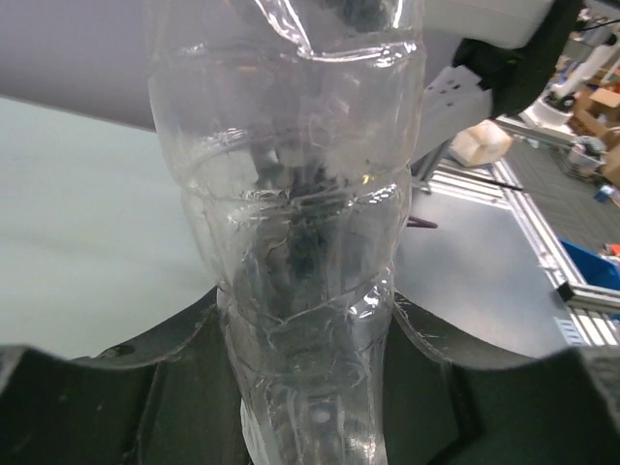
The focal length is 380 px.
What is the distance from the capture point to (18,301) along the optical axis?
391 mm

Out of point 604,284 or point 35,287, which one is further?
point 604,284

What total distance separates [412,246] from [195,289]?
0.355m

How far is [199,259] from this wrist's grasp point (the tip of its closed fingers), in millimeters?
374

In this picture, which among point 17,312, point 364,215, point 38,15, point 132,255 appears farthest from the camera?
point 38,15

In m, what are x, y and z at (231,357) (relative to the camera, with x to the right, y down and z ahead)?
(-0.023, 0.034, 0.105)

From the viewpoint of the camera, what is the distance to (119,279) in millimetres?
441

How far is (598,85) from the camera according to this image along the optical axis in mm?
3421

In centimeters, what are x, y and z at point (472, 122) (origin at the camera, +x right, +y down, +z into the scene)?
(18.4, -13.1, 43.6)

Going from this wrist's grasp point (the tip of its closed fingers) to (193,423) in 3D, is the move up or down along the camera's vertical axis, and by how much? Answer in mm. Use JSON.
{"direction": "down", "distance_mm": 19}

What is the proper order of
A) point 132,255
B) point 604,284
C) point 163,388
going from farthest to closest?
point 604,284 > point 132,255 > point 163,388

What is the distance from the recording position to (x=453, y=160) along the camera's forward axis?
90.4 cm

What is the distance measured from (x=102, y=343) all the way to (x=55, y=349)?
0.133ft

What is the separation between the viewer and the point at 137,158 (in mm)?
596

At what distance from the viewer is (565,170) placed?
3134mm

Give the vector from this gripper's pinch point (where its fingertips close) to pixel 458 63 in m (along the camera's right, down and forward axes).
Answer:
(0.164, -0.210, 0.270)

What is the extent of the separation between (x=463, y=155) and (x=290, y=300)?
90.9 cm

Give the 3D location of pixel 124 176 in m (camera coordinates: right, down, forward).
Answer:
(-0.282, -0.088, 0.561)

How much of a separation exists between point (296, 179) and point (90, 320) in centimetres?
41.0

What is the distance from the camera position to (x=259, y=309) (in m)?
0.087

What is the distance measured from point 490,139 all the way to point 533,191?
2.125 metres

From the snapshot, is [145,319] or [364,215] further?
[145,319]

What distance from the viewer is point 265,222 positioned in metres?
0.079

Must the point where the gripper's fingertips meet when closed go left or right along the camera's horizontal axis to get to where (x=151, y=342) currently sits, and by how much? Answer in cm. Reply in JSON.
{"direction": "left", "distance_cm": 3.3}

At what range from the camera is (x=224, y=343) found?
9.9 cm

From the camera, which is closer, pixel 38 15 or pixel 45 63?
pixel 38 15

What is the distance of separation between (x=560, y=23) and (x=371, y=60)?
15.68 inches
